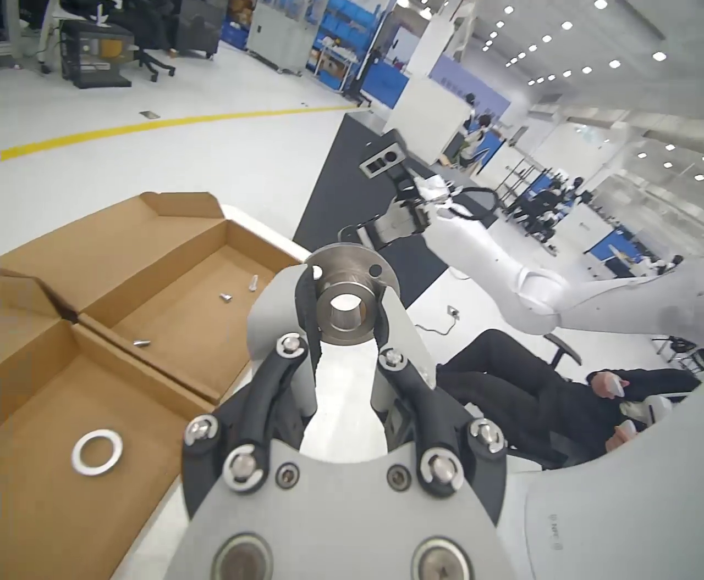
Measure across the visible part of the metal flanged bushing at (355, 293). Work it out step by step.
True size ≈ 5.2 cm
Endpoints: (346, 243), (365, 341)
Size in the image = √((365 − 346)² + (341 − 243)²) = 100 px
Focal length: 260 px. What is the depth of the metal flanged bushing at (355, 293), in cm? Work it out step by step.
Distance = focal length × true size / size in the image = 260 × 5.2 / 100 = 13.5 cm
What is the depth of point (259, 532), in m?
0.05
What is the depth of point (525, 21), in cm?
488.5
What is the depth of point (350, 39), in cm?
512.0
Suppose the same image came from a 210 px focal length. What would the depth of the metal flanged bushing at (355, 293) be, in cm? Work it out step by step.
Distance = focal length × true size / size in the image = 210 × 5.2 / 100 = 10.9 cm
